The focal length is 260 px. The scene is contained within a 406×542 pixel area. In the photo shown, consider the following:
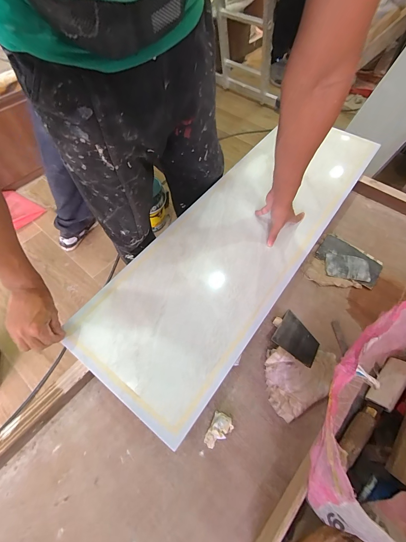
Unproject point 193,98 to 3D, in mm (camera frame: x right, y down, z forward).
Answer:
(-20, -348, 528)

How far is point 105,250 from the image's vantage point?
1.137 meters

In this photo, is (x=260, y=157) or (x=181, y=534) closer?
(x=181, y=534)

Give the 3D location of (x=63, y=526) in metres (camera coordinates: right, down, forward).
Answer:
(-0.228, 0.417, 0.427)

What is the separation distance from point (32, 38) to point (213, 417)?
0.662 metres

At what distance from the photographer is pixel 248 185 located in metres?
0.770

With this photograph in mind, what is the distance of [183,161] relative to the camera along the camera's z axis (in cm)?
65.8

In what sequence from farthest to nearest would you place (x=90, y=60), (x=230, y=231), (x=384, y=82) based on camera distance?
(x=384, y=82)
(x=230, y=231)
(x=90, y=60)

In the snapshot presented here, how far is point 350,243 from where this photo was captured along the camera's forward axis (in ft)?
2.382

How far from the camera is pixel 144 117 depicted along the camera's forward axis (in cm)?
47.0

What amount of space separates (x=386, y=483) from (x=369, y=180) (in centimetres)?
71.6

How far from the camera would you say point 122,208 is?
580 millimetres

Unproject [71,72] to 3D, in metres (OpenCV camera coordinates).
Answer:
(-0.194, -0.291, 0.385)

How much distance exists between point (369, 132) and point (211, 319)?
102.0 centimetres

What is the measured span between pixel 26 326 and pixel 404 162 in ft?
4.770

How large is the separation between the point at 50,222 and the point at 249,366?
45.80 inches

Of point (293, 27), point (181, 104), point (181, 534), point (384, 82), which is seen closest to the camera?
point (181, 534)

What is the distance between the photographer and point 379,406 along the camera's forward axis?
1.404 feet

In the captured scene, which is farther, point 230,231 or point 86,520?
point 230,231

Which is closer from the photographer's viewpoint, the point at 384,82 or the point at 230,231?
the point at 230,231

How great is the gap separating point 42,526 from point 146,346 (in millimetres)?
319

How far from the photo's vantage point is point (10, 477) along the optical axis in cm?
46.1

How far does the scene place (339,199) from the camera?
711 millimetres
